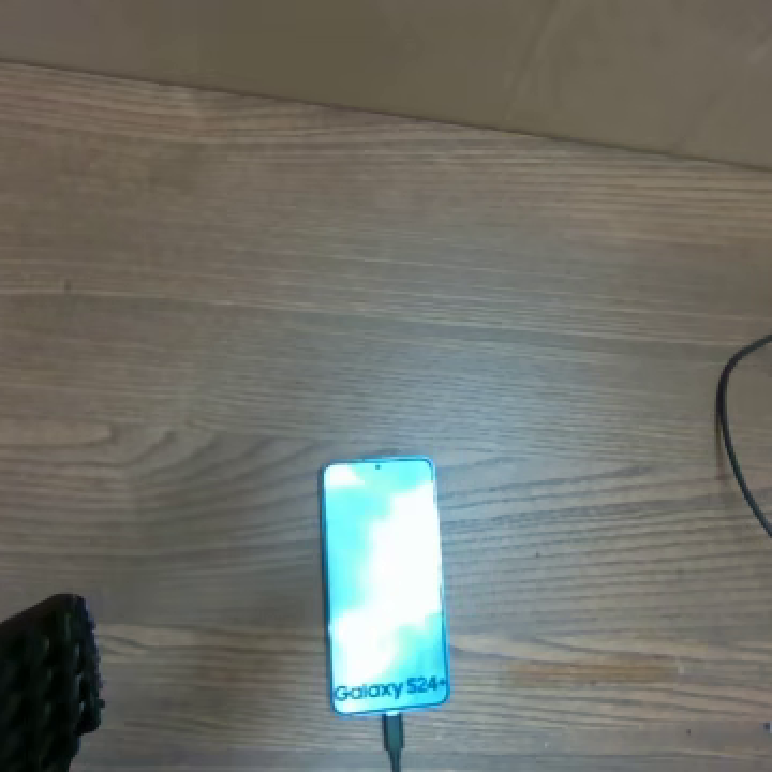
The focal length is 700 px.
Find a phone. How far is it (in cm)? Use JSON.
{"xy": [378, 492], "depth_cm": 46.4}
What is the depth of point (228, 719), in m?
0.43
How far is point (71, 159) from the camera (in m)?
0.49
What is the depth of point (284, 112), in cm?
52.4
